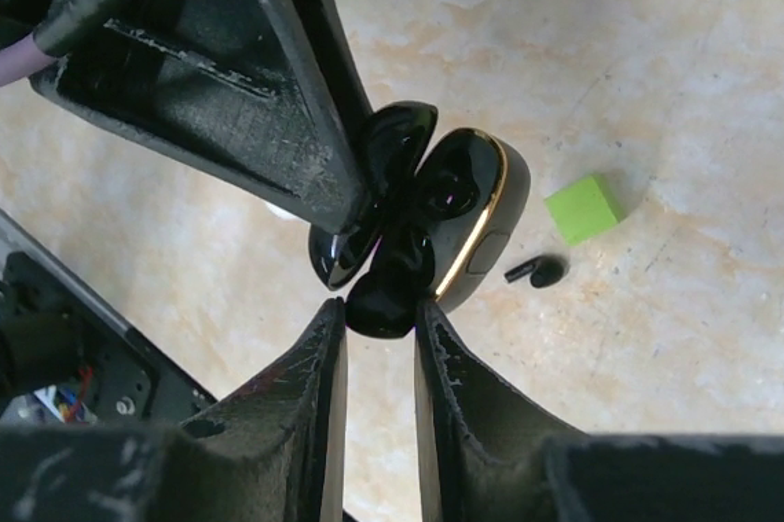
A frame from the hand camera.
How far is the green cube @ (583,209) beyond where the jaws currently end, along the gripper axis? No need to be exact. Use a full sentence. In the pointing direction, the distance still to close between the jaws and the green cube @ (583,209) is 10 cm.
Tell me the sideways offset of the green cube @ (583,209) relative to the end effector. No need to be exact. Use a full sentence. The left/right gap between the gripper fingers and the green cube @ (583,209) measures 9 cm to the right.
